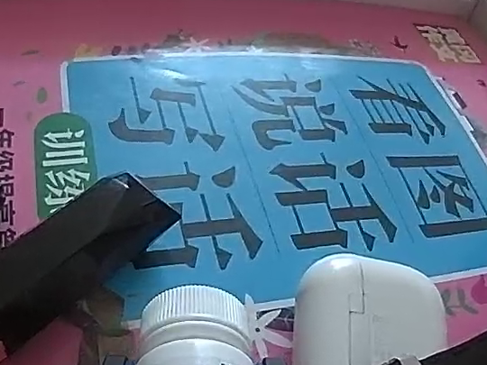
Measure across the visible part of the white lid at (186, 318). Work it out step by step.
True size ≈ 2.4 cm
Edges: (140, 319), (249, 318)
Apparent size = √((249 − 140)² + (319 − 318)²) = 109 px
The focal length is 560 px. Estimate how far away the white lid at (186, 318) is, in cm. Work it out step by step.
Depth = focal length × true size ÷ apparent size = 560 × 2.4 ÷ 109 = 12.3 cm
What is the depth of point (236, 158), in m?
0.19
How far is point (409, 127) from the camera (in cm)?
21.6
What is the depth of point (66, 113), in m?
0.19
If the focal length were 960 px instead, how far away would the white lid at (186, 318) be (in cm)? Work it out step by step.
Depth = focal length × true size ÷ apparent size = 960 × 2.4 ÷ 109 = 21.1 cm
